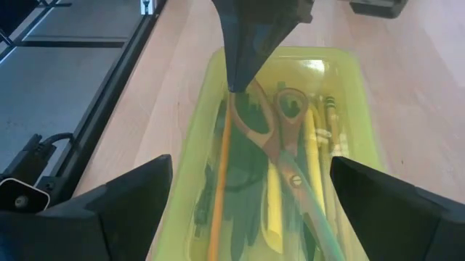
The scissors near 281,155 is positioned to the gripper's right.
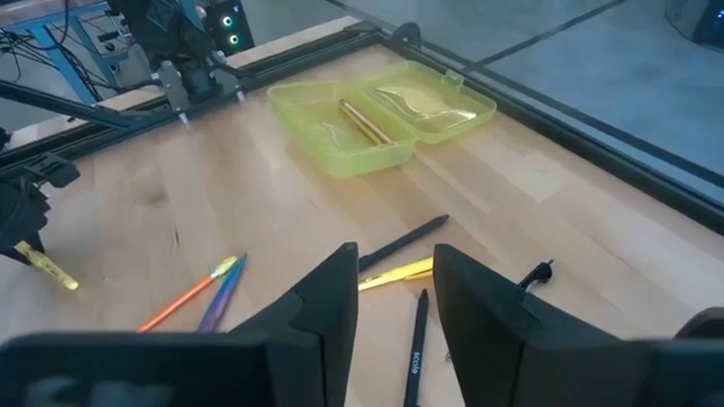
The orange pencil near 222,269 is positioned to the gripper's left.
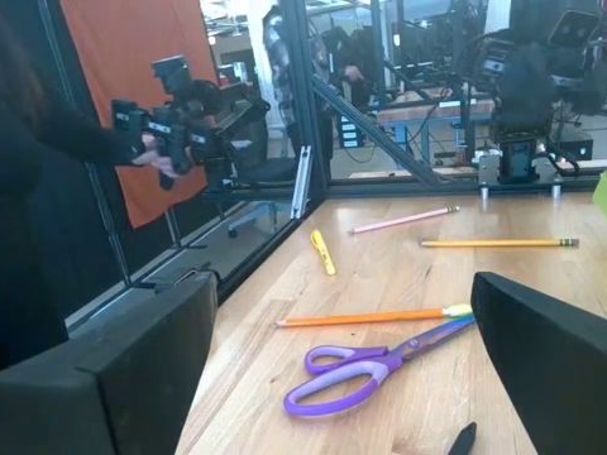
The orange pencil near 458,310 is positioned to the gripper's right.
